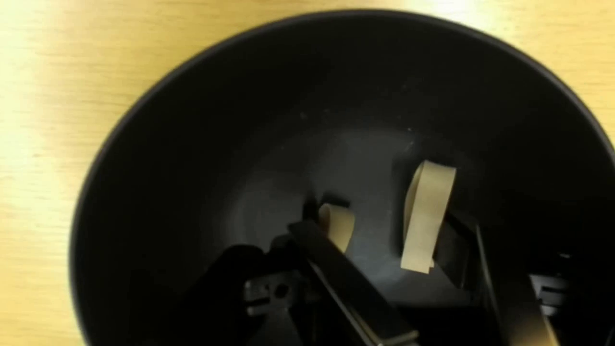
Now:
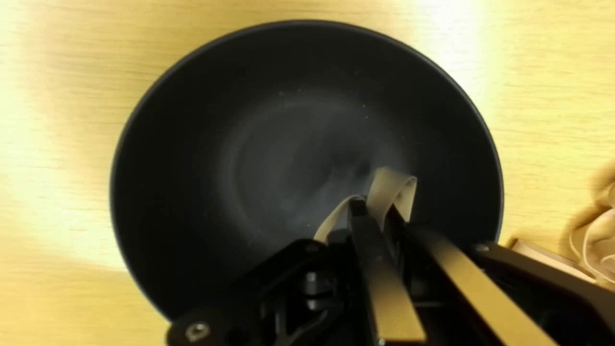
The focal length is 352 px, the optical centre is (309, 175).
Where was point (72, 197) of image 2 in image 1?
[25, 251]
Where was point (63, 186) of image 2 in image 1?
[14, 238]
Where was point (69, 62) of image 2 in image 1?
[15, 91]
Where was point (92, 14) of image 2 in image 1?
[40, 33]
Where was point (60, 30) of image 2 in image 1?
[3, 53]
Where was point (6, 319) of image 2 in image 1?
out of view
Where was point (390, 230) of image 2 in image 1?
on the gripper
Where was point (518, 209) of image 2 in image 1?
hidden
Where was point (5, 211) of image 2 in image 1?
out of view
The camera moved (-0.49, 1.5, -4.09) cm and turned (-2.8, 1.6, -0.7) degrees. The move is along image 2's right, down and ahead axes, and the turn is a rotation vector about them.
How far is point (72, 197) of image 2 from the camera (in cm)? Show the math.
Same point in image 1: (25, 251)
Lens distortion: small
Corrected for the turn = (25, 251) rotated by (2.8, -1.6, 0.7) degrees = (10, 231)
Parallax in x = 10 - 72 = -62 px
Pixels from centre = 10 - 309 = -299 px
Depth = (focal length × move right - pixels from centre × move ahead) / parallax = (352 × (-0.49) - (-299) × (-4.09)) / (-62) = (-172.48 - 1222.91) / (-62) = -1395.39 / (-62) = 22.5 cm
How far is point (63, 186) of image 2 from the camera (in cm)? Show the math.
Same point in image 1: (14, 238)
Lens distortion: small
Corrected for the turn = (14, 238) rotated by (2.8, -1.6, 0.7) degrees = (-2, 218)
Parallax in x = -2 - 63 = -65 px
Pixels from centre = -2 - 309 = -311 px
Depth = (focal length × move right - pixels from centre × move ahead) / parallax = (352 × (-0.49) - (-311) × (-4.09)) / (-65) = (-172.48 - 1271.99) / (-65) = -1444.47 / (-65) = 22.2 cm
